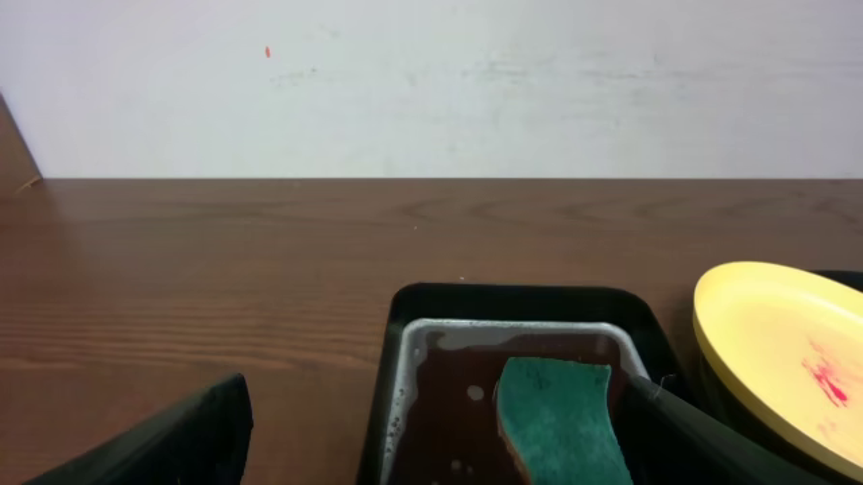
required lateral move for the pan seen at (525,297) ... right
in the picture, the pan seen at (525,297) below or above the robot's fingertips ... above
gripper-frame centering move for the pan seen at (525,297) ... right 7.0 cm / down 11.4 cm
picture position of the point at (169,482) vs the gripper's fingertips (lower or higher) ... lower
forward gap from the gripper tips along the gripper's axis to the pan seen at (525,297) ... 21.6 cm
